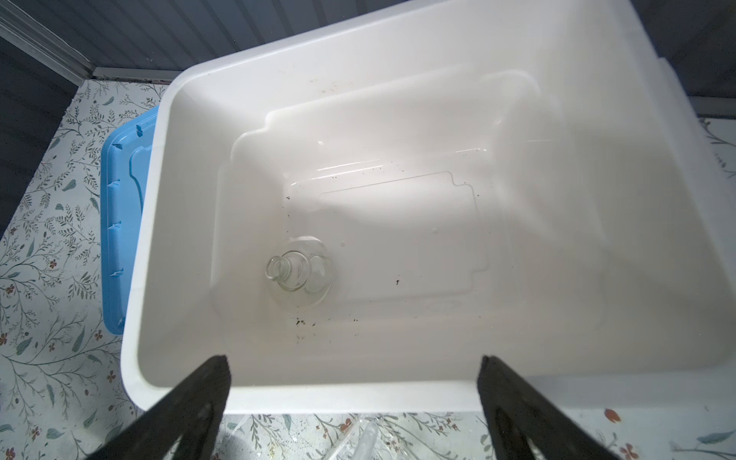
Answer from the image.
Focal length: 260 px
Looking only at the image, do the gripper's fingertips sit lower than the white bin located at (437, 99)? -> Yes
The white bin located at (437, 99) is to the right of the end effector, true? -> Yes
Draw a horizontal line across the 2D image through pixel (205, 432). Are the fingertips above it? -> Yes
